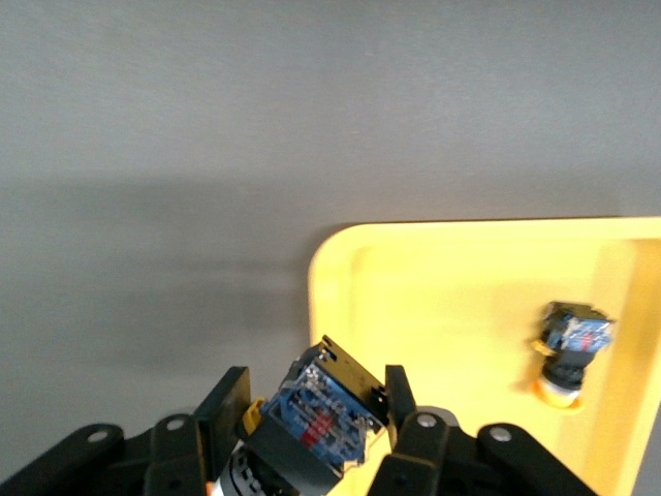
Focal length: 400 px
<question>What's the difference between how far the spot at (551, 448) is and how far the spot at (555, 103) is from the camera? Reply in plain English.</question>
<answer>Relative to the spot at (555, 103), the spot at (551, 448) is further back by 9.8 centimetres.</answer>
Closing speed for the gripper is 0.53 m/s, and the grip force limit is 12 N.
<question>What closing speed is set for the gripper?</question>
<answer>0.53 m/s</answer>
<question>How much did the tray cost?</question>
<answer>The photo doesn't show a price, so I can't tell what it cost.</answer>
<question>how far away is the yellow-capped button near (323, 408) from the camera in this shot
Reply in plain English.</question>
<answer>The picture puts the yellow-capped button near (323, 408) at a depth of 13.1 centimetres.</answer>
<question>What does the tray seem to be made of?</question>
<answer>It seems to be made of smooth, molded plastic.</answer>
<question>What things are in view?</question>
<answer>A yellow tray, two small blue-and-black parts, black gripper fingers and a grey surface.</answer>
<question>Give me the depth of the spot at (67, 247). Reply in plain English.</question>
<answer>The depth of the spot at (67, 247) is 28.3 centimetres.</answer>
